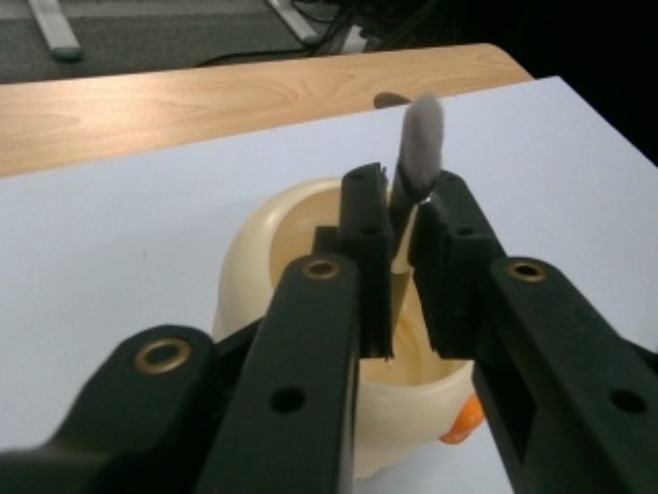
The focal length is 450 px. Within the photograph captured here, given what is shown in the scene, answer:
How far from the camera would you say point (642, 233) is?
38.1 centimetres

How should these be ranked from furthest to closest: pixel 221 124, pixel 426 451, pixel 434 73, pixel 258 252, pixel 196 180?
pixel 434 73
pixel 221 124
pixel 196 180
pixel 426 451
pixel 258 252

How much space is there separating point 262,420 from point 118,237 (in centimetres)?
21.9

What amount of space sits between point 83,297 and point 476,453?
0.208m

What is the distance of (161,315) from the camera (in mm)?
225

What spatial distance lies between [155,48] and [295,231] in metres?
1.422

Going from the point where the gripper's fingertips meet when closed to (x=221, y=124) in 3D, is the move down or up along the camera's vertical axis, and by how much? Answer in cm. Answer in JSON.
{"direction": "up", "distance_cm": 8.7}

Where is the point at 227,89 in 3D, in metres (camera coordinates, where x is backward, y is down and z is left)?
(-0.369, -0.127, 0.081)

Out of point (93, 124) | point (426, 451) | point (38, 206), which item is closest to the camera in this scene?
point (426, 451)

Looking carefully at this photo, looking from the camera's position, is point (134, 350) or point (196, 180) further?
point (196, 180)

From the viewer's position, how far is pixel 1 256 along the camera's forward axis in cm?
22.2

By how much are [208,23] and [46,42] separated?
1.614 ft

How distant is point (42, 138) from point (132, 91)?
2.92 inches

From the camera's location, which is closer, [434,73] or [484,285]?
[484,285]

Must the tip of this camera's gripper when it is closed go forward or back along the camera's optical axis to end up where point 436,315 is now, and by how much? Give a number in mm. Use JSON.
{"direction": "back", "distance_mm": 19}

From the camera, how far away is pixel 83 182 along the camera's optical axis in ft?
0.845

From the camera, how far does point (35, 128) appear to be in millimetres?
295

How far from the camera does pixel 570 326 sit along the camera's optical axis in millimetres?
61

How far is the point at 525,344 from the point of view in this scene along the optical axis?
0.062 m

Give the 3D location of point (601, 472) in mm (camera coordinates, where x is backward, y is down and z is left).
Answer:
(-44, 24, -28)

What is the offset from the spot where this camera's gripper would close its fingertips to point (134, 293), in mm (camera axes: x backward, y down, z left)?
(-121, 27, 110)

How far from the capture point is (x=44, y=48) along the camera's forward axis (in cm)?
122.1

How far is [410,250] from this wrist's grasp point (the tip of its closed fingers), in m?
0.007

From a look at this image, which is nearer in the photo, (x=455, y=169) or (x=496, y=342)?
(x=496, y=342)

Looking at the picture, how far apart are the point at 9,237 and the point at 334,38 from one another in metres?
1.720

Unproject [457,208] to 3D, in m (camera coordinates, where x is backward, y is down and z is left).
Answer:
(-0.093, -0.008, -0.027)

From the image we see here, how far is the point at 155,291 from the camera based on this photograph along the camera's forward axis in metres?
0.231
